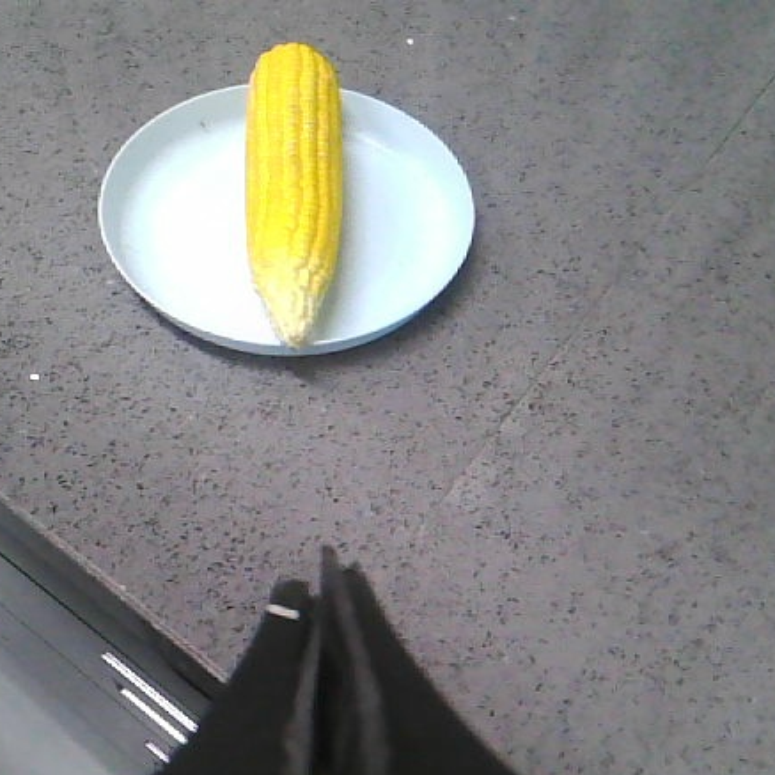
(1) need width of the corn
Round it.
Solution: 4 centimeters.
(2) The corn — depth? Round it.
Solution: 42 centimeters.
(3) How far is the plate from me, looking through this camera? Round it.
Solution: 45 centimeters.
